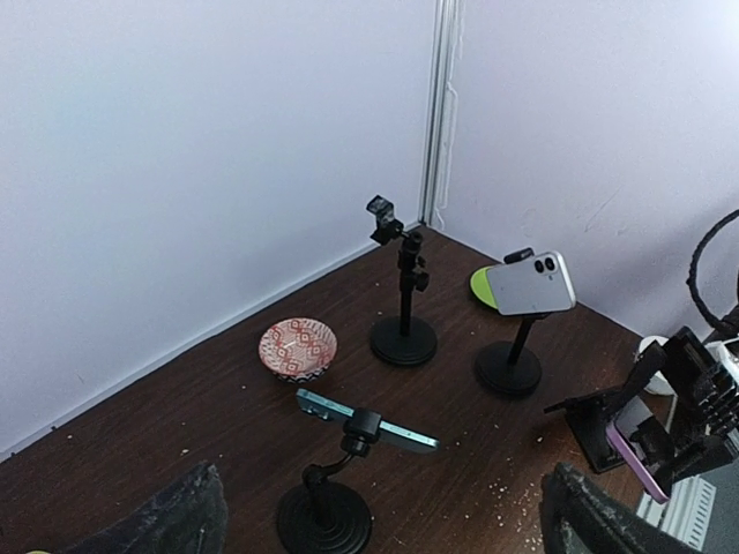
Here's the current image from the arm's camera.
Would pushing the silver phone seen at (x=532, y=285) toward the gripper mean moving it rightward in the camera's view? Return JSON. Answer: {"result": "no"}
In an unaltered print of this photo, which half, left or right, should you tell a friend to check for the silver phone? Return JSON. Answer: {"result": "right"}
